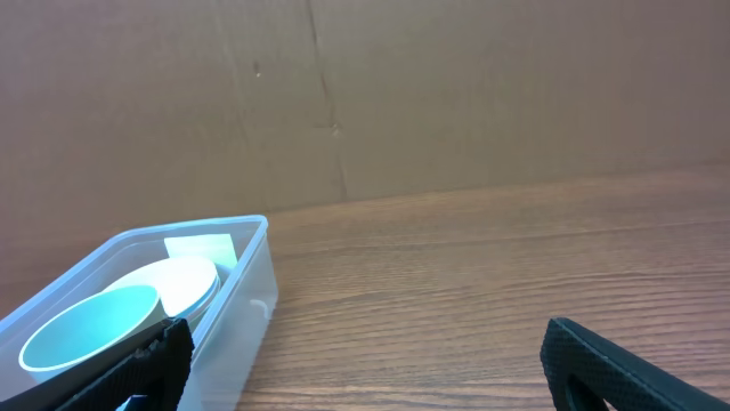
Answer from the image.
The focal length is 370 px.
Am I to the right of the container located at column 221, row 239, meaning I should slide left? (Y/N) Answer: Y
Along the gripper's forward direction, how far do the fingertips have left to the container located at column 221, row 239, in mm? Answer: Roughly 290 millimeters.
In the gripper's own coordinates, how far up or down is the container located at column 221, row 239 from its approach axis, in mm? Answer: Down: 138 millimeters.
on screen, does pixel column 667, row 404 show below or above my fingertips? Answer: Below.
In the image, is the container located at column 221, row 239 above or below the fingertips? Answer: Above.
